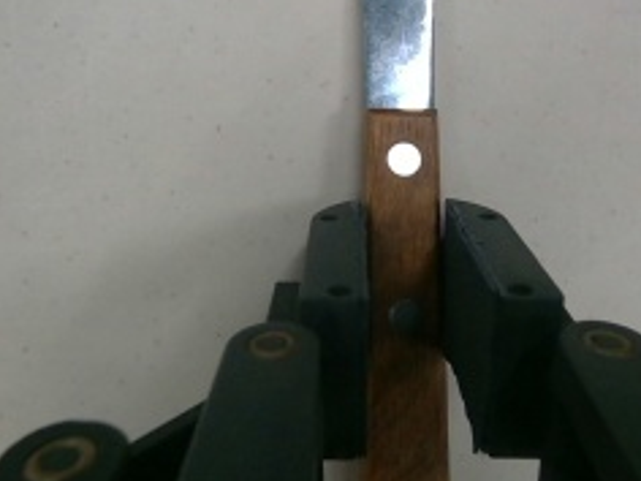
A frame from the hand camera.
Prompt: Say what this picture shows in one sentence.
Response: Two dark gripper fingers are on either side of the brown wooden handle of a utensil with a flat, shiny metal part, against a pale surface.

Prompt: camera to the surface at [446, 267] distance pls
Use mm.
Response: Approximately 91 millimetres.

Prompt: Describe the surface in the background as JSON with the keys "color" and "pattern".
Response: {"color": "off-white", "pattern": "mostly plain with a few tiny specks"}

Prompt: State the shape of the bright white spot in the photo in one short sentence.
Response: The bright white spot is round.

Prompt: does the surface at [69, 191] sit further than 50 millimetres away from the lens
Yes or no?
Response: Yes.

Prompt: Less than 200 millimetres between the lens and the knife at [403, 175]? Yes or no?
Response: Yes.

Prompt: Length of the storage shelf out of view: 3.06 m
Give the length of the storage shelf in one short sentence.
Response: The storage shelf is 3.06 m long.

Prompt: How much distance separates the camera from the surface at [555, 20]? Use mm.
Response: Approximately 127 millimetres.

